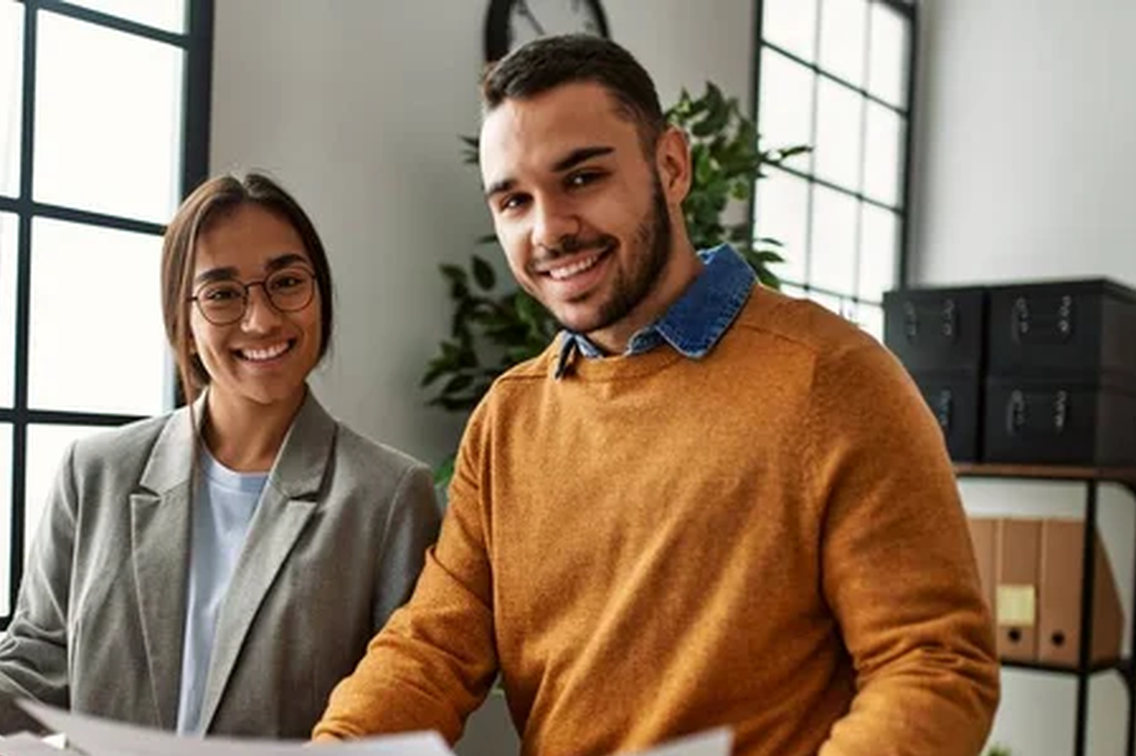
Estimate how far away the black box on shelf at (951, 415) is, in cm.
330.5
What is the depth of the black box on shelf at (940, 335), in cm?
333.6
